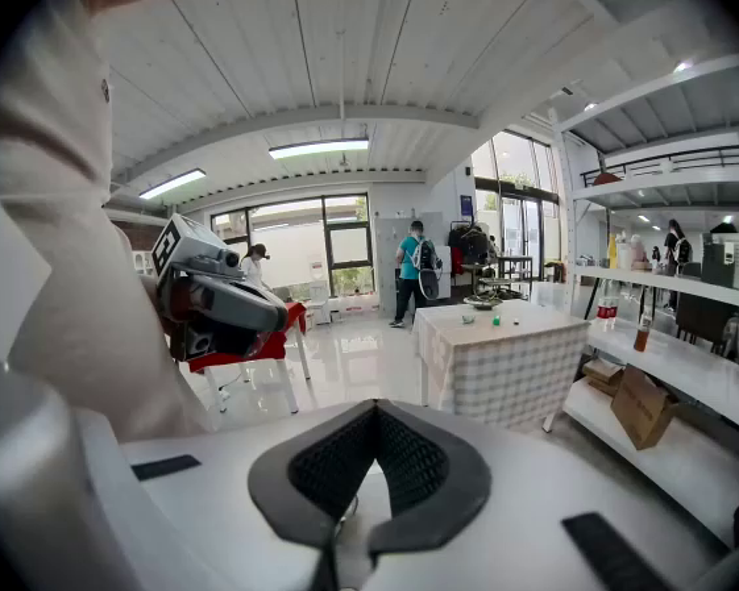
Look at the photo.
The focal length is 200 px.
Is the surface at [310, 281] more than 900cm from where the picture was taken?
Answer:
No.
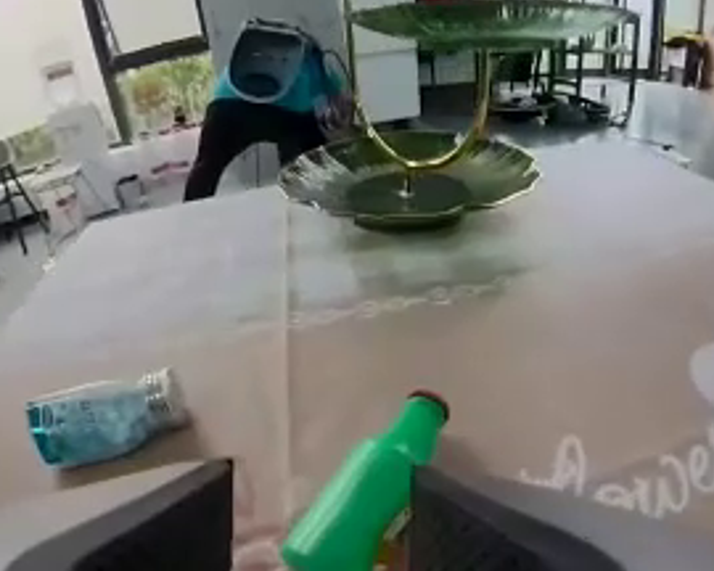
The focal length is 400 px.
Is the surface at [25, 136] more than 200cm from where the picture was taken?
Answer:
Yes.
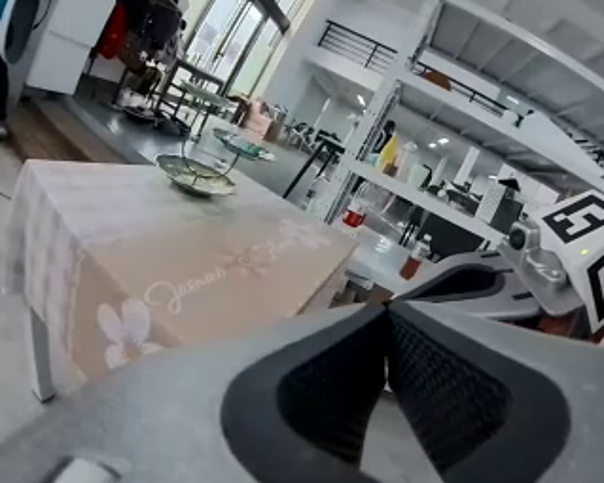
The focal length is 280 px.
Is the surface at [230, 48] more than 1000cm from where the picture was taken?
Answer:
No.
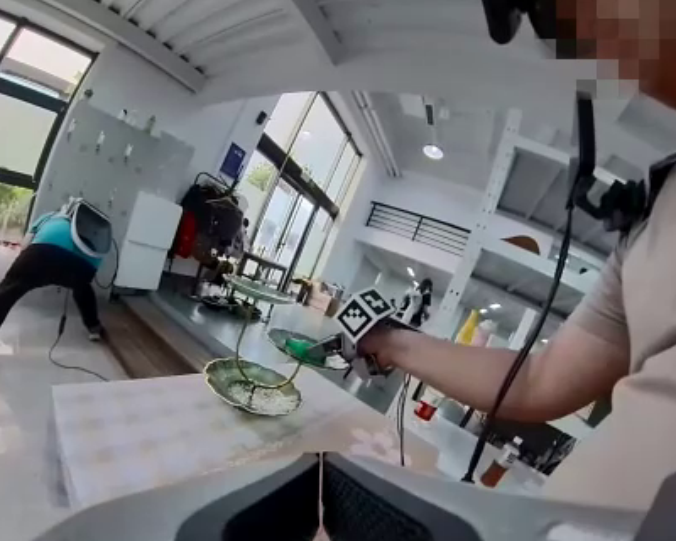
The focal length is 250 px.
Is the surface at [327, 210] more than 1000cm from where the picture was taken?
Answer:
No.
